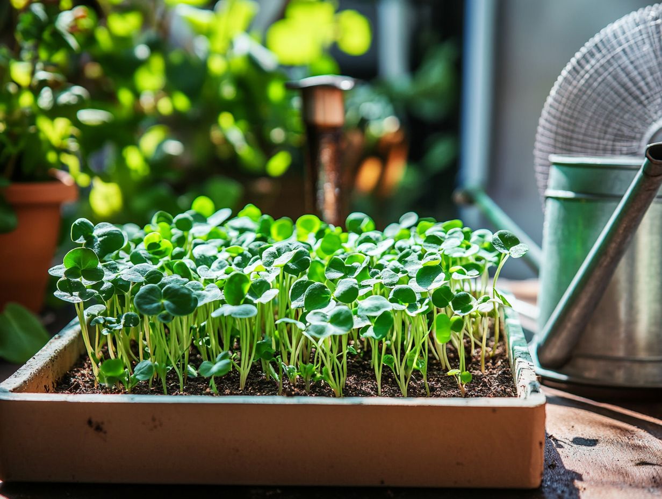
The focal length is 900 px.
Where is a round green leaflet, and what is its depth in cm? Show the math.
Position in the image: (165, 300)
Edge pixels: (134, 299), (197, 301)
Size in the image = √((197 - 134)² + (301 - 299)²) = 63 px
True size ≈ 2.9 cm
Depth = focal length × true size / size in the image = 900 × 2.9 / 63 = 41.4 cm
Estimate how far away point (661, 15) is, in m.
0.487
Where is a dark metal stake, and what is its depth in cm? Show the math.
Position in the image: (324, 144)
Edge pixels: (322, 76), (327, 222)
Size in the image = √((327 - 322)² + (222 - 76)²) = 146 px
True size ≈ 11.6 cm
Depth = focal length × true size / size in the image = 900 × 11.6 / 146 = 71.5 cm
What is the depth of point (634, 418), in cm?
46.9
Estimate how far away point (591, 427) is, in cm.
45.9
